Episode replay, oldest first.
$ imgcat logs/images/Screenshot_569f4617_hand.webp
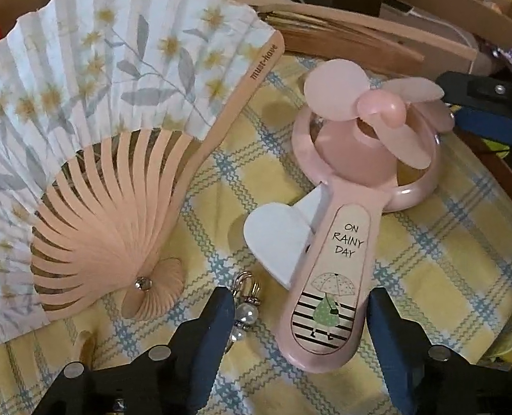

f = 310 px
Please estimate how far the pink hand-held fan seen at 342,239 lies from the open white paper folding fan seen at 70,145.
About 134 mm.
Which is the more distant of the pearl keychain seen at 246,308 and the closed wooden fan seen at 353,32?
The closed wooden fan.
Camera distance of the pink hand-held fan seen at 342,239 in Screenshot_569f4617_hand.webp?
About 119 mm.
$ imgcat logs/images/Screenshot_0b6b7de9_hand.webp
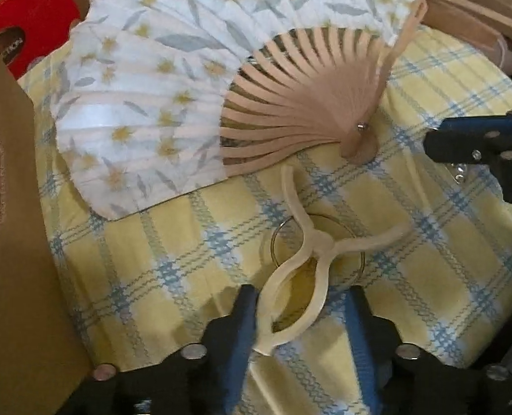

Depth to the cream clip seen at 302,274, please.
About 129 mm.
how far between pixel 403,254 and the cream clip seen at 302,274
About 49 mm.
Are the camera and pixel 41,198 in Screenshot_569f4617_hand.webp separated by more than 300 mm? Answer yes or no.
No.
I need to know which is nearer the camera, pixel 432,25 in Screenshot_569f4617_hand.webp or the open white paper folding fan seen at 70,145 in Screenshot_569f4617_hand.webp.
The open white paper folding fan seen at 70,145 in Screenshot_569f4617_hand.webp.
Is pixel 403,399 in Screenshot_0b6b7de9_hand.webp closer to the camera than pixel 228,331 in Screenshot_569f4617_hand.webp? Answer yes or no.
Yes.
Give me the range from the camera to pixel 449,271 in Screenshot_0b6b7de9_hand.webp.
About 123 mm.
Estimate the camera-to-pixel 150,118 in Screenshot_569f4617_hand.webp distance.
About 132 mm.
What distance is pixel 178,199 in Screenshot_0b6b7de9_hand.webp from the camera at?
About 152 mm.
